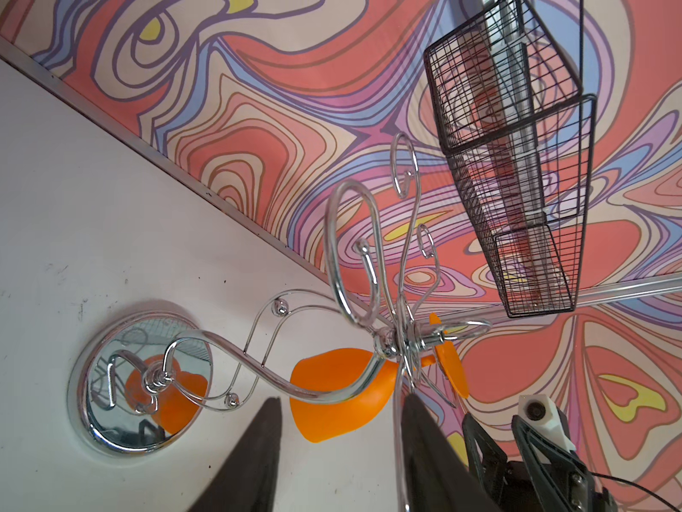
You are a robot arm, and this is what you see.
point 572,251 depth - 62 centimetres
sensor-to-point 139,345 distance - 33 centimetres
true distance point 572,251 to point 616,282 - 23 centimetres
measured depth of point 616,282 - 73 centimetres
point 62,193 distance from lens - 32 centimetres
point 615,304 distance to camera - 73 centimetres
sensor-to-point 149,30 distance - 32 centimetres
